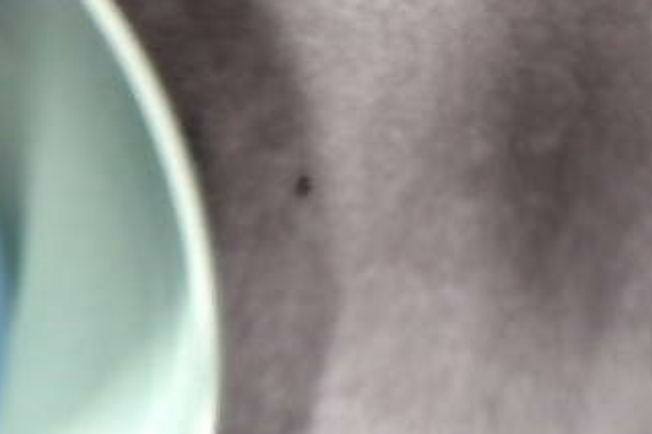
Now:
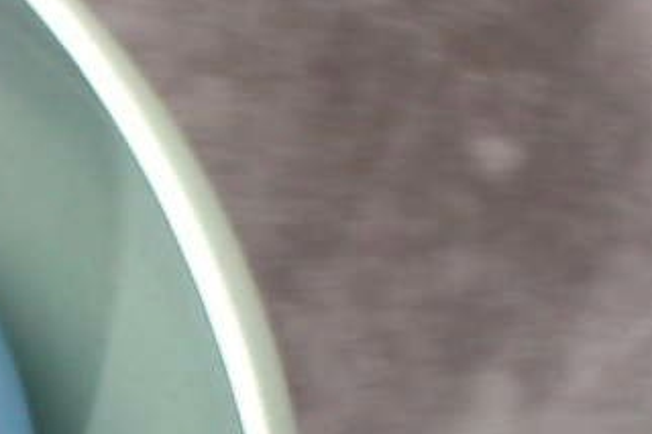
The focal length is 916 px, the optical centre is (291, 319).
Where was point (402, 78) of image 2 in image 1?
out of view
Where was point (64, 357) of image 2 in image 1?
out of view
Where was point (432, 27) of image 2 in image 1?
out of view
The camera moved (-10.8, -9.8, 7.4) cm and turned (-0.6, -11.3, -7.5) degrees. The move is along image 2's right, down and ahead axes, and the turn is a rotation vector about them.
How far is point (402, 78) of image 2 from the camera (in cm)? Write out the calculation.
Same point in image 1: out of view, so can't triangulate
Depth by eye ≈ 16.5 cm
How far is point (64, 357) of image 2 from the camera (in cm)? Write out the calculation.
Same point in image 1: out of view, so can't triangulate
Depth by eye ≈ 15.1 cm
